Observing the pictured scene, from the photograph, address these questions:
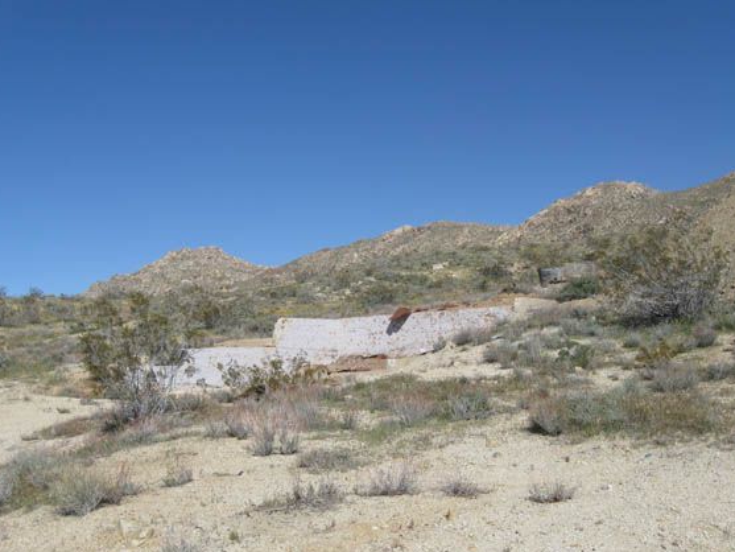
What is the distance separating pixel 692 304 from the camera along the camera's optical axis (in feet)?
54.4

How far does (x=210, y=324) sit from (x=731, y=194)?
70.0 feet

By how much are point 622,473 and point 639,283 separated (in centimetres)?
1170

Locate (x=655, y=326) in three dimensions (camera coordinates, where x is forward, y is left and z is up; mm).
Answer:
(16479, -6977, -1234)

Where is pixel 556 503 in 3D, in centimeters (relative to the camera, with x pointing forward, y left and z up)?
(611, -170, -205)

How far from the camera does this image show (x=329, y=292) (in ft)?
124

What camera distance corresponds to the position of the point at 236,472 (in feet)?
26.9

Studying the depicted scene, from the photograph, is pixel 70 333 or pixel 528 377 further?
pixel 70 333

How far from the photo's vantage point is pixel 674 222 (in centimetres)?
2332

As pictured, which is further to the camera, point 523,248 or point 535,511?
point 523,248

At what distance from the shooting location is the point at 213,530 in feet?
20.2

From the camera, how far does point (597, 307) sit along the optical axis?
1998cm

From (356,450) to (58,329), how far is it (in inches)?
1039

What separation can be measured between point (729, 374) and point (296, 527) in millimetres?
7925

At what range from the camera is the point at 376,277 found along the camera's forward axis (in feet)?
133

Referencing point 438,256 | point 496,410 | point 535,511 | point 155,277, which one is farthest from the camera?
point 155,277

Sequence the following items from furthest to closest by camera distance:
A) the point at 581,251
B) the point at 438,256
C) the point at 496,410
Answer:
the point at 438,256 > the point at 581,251 > the point at 496,410

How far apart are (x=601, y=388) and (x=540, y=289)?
14732mm

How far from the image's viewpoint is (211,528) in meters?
6.18

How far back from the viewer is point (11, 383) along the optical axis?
19.6 m

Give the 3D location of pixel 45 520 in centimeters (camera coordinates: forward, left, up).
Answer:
(702, 333, -253)

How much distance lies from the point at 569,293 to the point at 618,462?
1609 cm

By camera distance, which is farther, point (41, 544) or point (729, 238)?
point (729, 238)
